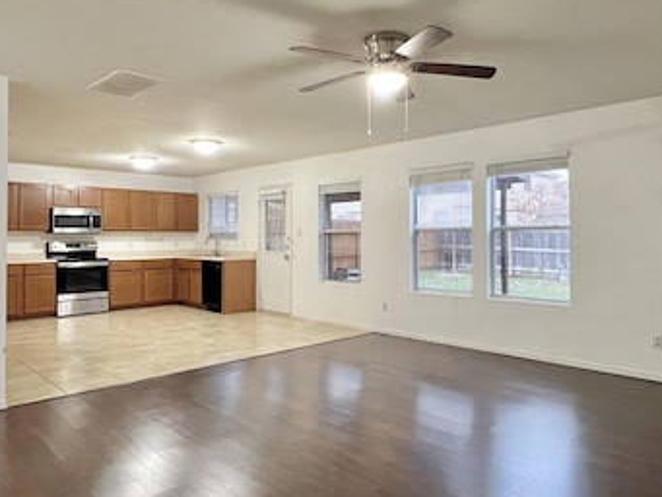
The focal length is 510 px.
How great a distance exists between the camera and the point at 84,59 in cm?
339

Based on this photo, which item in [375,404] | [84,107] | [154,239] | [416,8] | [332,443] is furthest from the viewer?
[154,239]

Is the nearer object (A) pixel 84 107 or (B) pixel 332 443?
(B) pixel 332 443

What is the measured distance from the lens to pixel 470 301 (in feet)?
17.9

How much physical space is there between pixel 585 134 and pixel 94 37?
4.00 metres

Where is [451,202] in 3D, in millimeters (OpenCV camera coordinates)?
(1412, -527, 5735)

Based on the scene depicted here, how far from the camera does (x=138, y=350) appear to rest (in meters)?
5.65

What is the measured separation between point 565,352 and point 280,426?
2902mm

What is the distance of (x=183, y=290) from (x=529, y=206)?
6.40 m

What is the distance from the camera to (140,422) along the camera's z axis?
11.4ft

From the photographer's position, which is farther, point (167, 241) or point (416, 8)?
point (167, 241)

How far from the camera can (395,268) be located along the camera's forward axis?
247 inches

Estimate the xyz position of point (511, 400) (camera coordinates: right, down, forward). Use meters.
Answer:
(1.35, 1.13, 3.69)

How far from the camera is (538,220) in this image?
4.96m

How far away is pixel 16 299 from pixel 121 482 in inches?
244

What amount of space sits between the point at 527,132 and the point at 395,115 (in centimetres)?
136

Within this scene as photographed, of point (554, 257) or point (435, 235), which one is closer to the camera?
point (554, 257)

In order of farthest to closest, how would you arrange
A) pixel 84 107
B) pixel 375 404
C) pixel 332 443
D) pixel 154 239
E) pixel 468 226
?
1. pixel 154 239
2. pixel 468 226
3. pixel 84 107
4. pixel 375 404
5. pixel 332 443

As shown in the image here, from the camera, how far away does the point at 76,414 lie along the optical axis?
3.65 metres

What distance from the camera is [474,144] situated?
5.36 m

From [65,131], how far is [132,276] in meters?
3.66

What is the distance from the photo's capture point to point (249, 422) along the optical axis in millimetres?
3422

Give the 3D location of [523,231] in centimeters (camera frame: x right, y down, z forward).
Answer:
(201, -17, 510)
